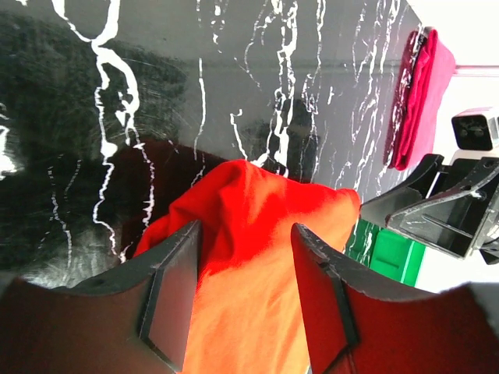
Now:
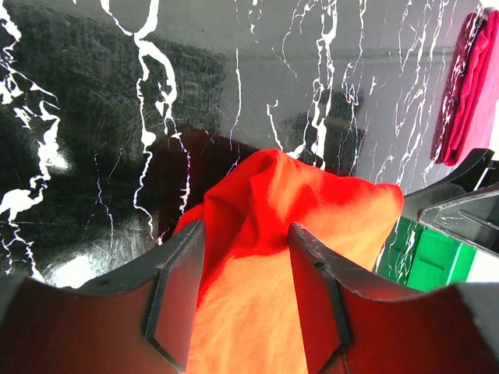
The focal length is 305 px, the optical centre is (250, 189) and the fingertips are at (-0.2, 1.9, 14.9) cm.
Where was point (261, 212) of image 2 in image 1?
[234, 223]
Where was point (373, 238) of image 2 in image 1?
[336, 242]
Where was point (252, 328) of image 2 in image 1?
[222, 340]
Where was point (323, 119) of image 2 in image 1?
[286, 128]
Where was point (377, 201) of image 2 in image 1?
[338, 206]
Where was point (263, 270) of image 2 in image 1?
[234, 282]
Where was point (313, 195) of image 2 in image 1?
[280, 203]
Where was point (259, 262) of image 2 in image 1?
[231, 275]
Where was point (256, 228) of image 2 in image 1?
[230, 240]
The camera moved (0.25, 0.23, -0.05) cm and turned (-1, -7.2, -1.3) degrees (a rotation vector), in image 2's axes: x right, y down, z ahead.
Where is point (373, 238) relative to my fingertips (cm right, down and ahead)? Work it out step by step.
Match in image 1: (336, 242)
Lens distortion: small
Without the rotation = (336, 242) rotated by (1, 7.2, 1.3) degrees = (378, 241)
Parallax in x = 378 - 373 = 5 px, too small to triangulate
Estimated depth ≈ 24.5 cm
Right of the camera = (x - centre x) × depth / focal length = (373 - 250) × 24.5 / 305 = 9.9 cm
Down from the camera = (y - centre y) × depth / focal length = (238 - 189) × 24.5 / 305 = 3.9 cm
Offset = (right, down, depth) - fingertips = (9.9, 3.9, 24.5) - (-0.2, 1.9, 14.9) = (10.1, 2.0, 9.6) cm
Between the fingers? no
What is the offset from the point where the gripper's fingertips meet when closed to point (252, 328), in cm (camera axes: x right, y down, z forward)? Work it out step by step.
Match in image 1: (222, 340)
Lens distortion: small
Without the rotation = (222, 340) rotated by (1, 7.2, 1.3) degrees = (257, 333)
Parallax in x = 257 - 252 = 5 px, too small to triangulate
Estimated depth ≈ 20.4 cm
Right of the camera = (x - centre x) × depth / focal length = (252 - 250) × 20.4 / 305 = 0.1 cm
Down from the camera = (y - centre y) × depth / focal length = (328 - 189) × 20.4 / 305 = 9.3 cm
Offset = (right, down, depth) - fingertips = (0.1, 9.3, 20.4) - (-0.2, 1.9, 14.9) = (0.3, 7.4, 5.5) cm
Between the fingers? no
